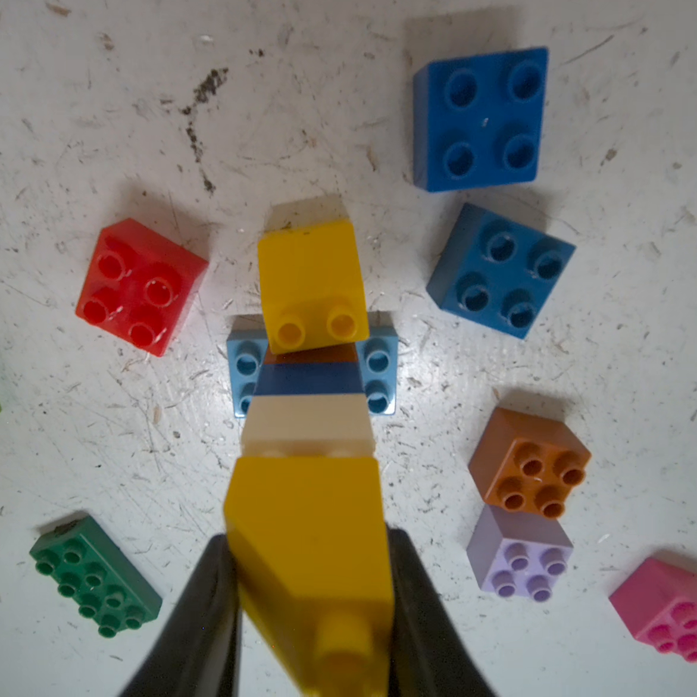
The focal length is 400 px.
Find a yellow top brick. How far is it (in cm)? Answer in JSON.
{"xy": [312, 291], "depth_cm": 12.2}
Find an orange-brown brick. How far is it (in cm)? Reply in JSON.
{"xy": [530, 457], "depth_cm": 15.2}
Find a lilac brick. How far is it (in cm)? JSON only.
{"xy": [518, 549], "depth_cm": 17.1}
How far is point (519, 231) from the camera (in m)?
0.13
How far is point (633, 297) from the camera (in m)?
0.15
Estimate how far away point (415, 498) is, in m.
0.19
